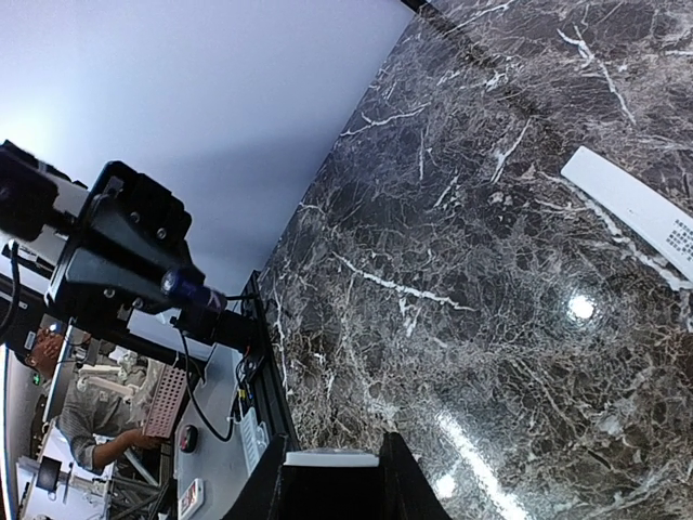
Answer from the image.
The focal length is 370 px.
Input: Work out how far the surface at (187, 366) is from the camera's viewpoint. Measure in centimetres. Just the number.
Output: 84.2
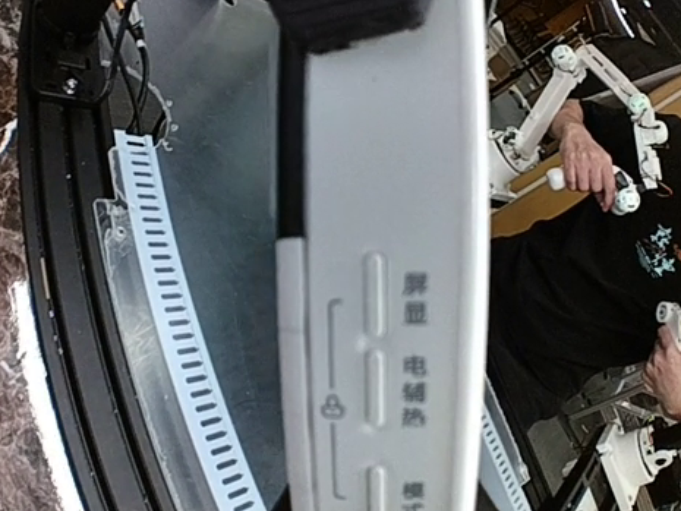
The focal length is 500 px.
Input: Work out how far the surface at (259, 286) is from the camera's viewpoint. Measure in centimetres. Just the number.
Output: 44.0
